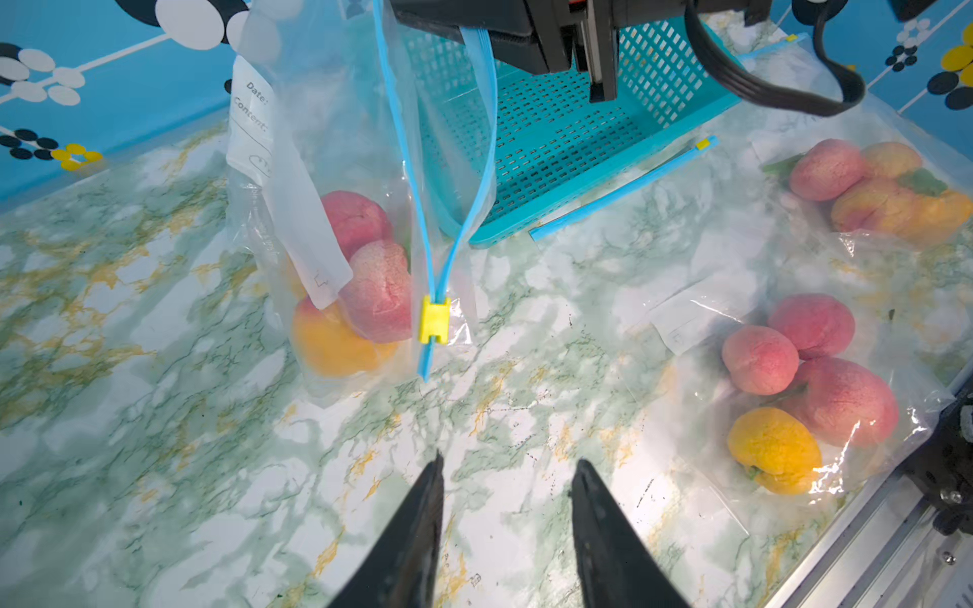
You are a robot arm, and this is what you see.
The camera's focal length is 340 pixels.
### In this picture, the yellow fruit at (772, 444) is left of the gripper or right?
right

### The pink round peach at (846, 406) is on the left or the right of the end effector?
right

### Distance from the jaw tips to the yellow fruit at (772, 444) along the approach axis?
13.5 cm

### How far should I advance the hand so its fingertips are level with the pink round peach at (846, 406)?
14.8 cm

